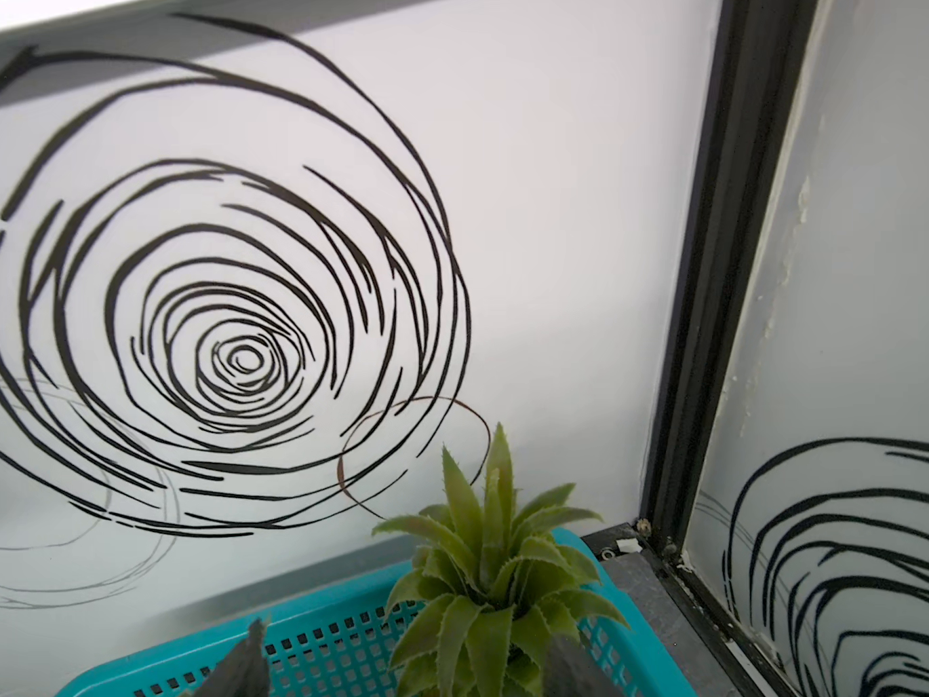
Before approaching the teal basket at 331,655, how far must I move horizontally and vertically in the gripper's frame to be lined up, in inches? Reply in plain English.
To center the teal basket at 331,655 on the tool axis, the gripper moves 2.1in left and 7.9in down.
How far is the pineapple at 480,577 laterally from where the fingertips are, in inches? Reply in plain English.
Measured sideways from the fingers, the position of the pineapple at 480,577 is 1.2in right.
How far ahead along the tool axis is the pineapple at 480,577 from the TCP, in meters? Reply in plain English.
The fingertips would come level with the pineapple at 480,577 after a forward move of 0.078m.
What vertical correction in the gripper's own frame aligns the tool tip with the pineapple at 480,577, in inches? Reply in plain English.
In the gripper's frame, the vertical correction needed to align with the pineapple at 480,577 is 2.4in down.
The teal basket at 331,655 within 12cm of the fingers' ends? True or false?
False.
